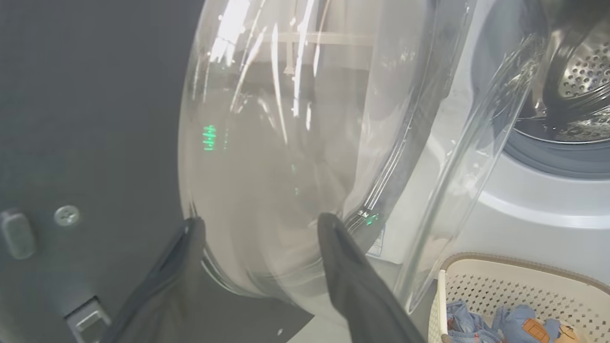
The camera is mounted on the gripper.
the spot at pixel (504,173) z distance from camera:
0.501 m
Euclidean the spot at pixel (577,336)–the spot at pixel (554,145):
0.312 m
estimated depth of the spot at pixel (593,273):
0.541 m
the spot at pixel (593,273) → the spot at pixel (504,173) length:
0.232 m
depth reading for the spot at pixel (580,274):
0.543 m
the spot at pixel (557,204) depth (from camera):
0.509 m
